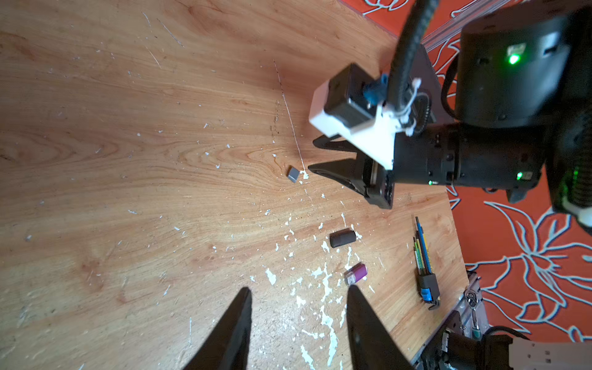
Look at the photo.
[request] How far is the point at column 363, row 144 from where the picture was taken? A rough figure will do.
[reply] 7 in, roughly.
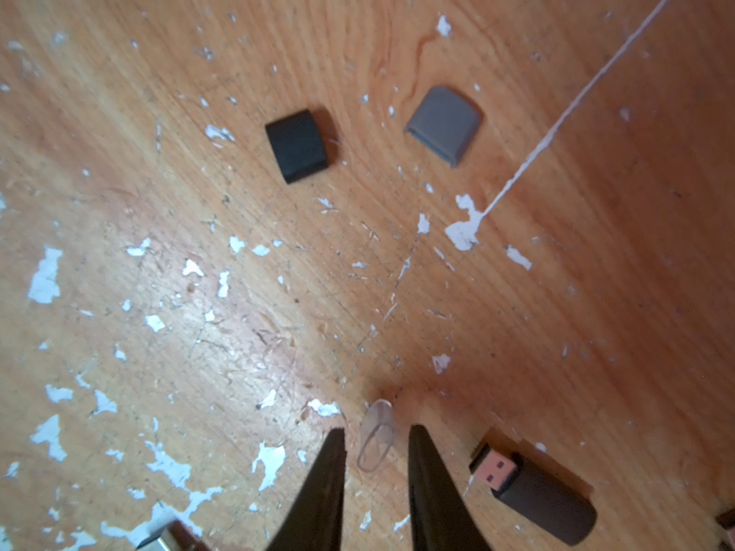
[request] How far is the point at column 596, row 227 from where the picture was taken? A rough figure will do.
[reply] 4 in, roughly.
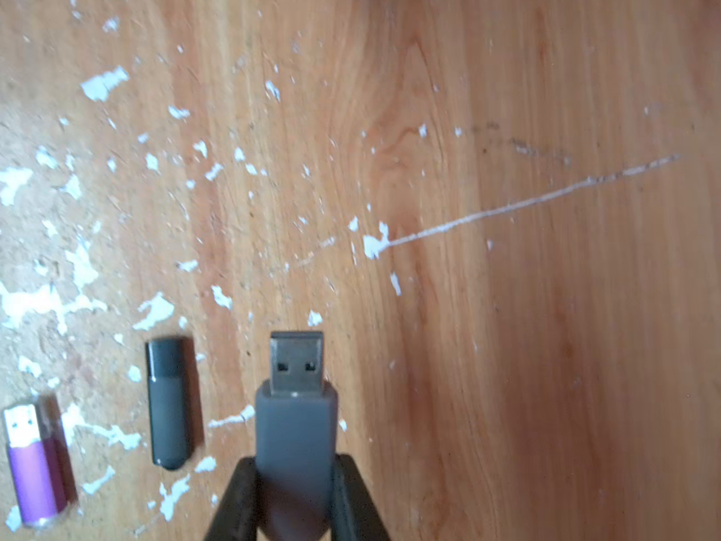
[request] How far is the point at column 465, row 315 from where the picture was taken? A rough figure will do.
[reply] 8 in, roughly.
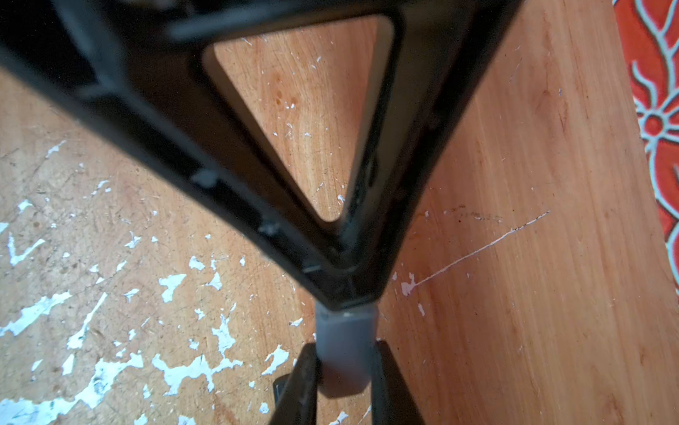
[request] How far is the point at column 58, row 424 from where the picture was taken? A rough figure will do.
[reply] 6 in, roughly.
